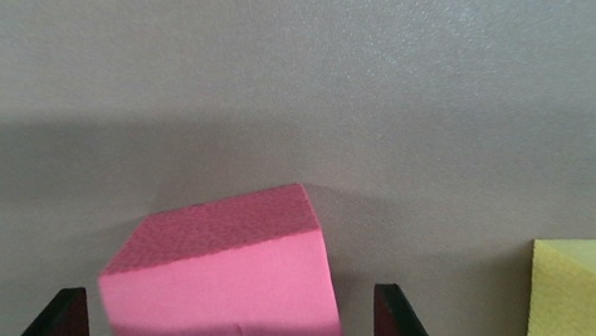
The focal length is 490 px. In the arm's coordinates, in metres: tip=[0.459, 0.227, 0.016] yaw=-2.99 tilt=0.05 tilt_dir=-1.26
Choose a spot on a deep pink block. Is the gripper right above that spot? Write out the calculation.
Deep pink block: at (224, 319)
Going straight down, the gripper lands at: (231, 295)
Error right in the image ≈ 0.001 m
Error up in the image ≈ 0.010 m (measured in the arm's xy plane; from this camera angle, the point appears below the landing spot)
Image right, in the arm's axes = (cos(yaw), sin(yaw)) = (cos(-2.99), sin(-2.99)) = (-0.989, -0.151)
Image up, in the arm's axes = (-sin(yaw), cos(yaw)) = (0.151, -0.989)
Move = error right · image right + error up · image up = 0.001 · (-0.989, -0.151) + 0.010 · (0.151, -0.989) = (0.001, -0.010) m
Target = tip + move = (0.459, 0.227) + (0.001, -0.010) = (0.460, 0.217) m
Distance to move = √(0.001² + (-0.010)²) = 0.010 m
Lined up (within 0.02 m)? 0.010 < 0.02, so yes
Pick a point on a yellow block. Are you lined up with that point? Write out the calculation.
Yellow block: at (594, 319)
Going straight down, the gripper lands at: (231, 295)
Error right in the image ≈ 0.117 m
Error up in the image ≈ -0.006 m
Image right, in the arm's axes = (cos(yaw), sin(yaw)) = (cos(-2.99), sin(-2.99)) = (-0.989, -0.151)
Image up, in the arm's axes = (-sin(yaw), cos(yaw)) = (0.151, -0.989)
Move = error right · image right + error up · image up = 0.117 · (-0.989, -0.151) + (-0.006) · (0.151, -0.989) = (-0.117, -0.012) m
Target = tip + move = (0.459, 0.227) + (-0.117, -0.012) = (0.342, 0.215) m
Distance to move = √((-0.117)² + (-0.012)²) = 0.118 m
Lined up (within 0.02 m)? 0.118 ≥ 0.02, so no
